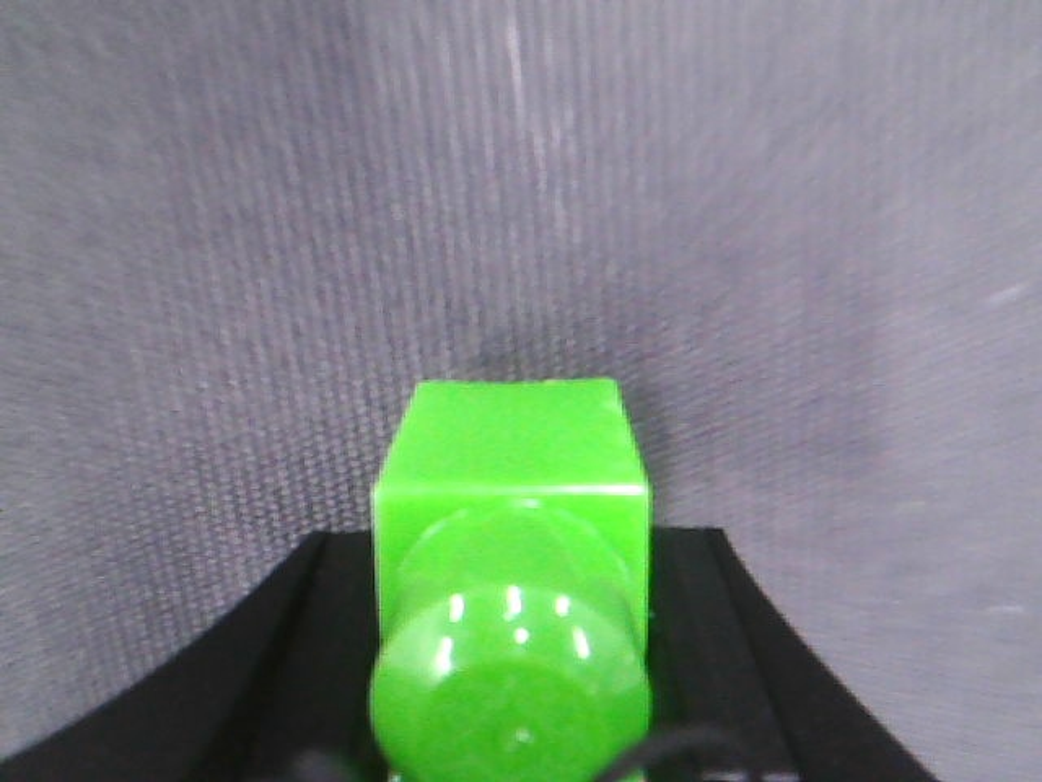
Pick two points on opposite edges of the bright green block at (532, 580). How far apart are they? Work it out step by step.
Physical size ≈ 2.9 cm
Edge pixels: (378, 580), (647, 580)
Size in the image = 647 - 378 = 269 px
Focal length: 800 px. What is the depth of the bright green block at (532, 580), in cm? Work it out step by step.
Distance = focal length · physical size / size in the image = 800 · 2.9 / 269 = 8.6 cm
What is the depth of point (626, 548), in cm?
8.7
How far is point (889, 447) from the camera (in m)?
0.139
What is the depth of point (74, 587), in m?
0.161
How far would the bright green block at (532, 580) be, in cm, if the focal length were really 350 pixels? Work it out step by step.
Distance = focal length · physical size / size in the image = 350 · 2.9 / 269 = 3.8 cm
